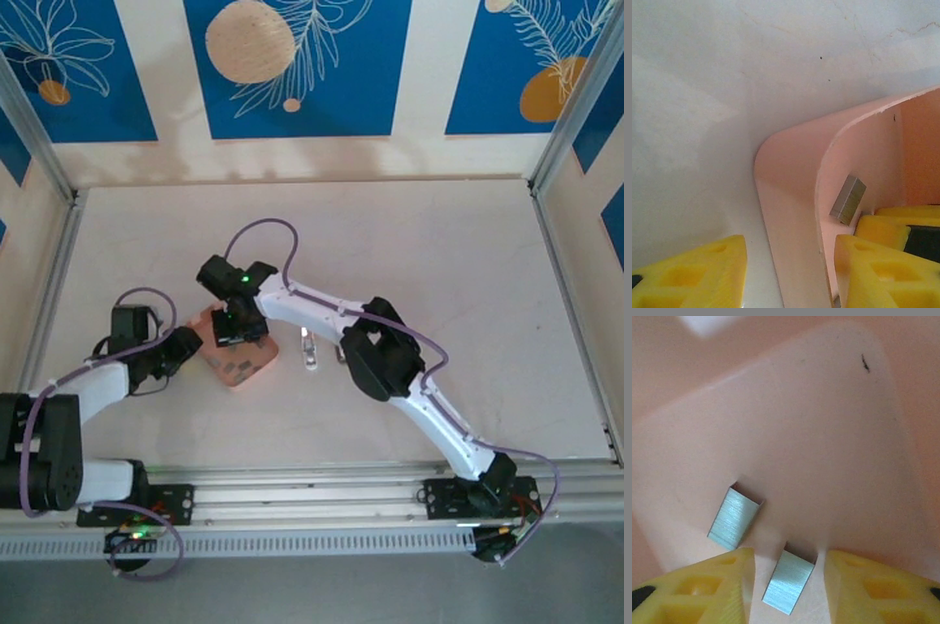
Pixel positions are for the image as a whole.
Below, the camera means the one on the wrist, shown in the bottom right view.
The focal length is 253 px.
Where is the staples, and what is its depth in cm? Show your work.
Pixel: (788, 581)
Endpoints: (773, 572), (804, 587)
Apparent size = sqrt((804 - 773)**2 + (587 - 572)**2) = 34 px
Actual size ~ 1.2 cm
Distance from the camera = focal length * actual size / apparent size = 253 * 1.2 / 34 = 8.9 cm
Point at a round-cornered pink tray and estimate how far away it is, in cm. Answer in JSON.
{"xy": [840, 444], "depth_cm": 7.7}
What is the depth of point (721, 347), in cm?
8.0
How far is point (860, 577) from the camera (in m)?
0.069
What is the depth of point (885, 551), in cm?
8.4
